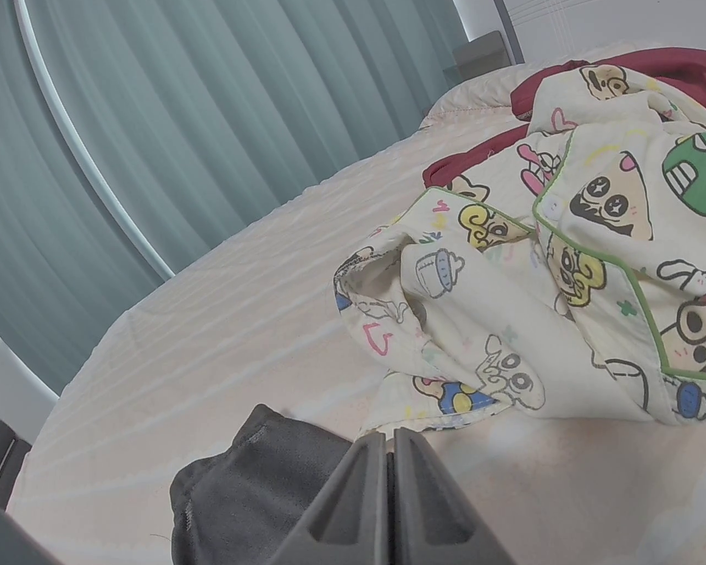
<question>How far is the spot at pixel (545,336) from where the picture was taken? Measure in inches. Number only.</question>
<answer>4.0</answer>
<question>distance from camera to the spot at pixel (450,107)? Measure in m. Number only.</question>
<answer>0.792</answer>
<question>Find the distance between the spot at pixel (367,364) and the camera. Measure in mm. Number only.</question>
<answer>194</answer>
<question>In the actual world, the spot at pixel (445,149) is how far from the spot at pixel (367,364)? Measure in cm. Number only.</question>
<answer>50.4</answer>
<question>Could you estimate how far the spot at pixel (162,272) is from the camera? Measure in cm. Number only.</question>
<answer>127.7</answer>
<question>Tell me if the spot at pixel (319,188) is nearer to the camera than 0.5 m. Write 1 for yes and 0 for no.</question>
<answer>0</answer>
